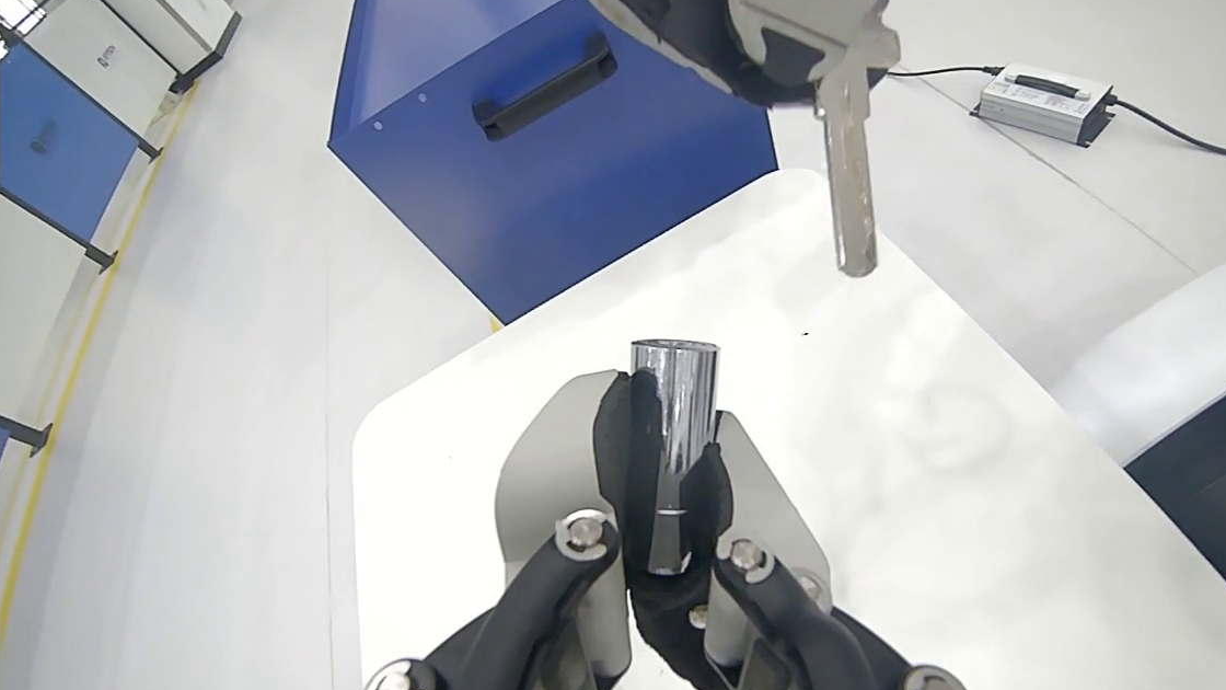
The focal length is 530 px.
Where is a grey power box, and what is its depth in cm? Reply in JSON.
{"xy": [1048, 102], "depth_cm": 115.5}
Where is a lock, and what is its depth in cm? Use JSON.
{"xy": [679, 450], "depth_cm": 10.9}
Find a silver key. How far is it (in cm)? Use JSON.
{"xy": [852, 175], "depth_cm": 9.1}
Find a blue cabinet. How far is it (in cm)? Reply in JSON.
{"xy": [523, 110], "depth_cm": 47.6}
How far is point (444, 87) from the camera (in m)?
0.467
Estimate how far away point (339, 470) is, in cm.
147.0
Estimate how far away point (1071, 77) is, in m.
1.157
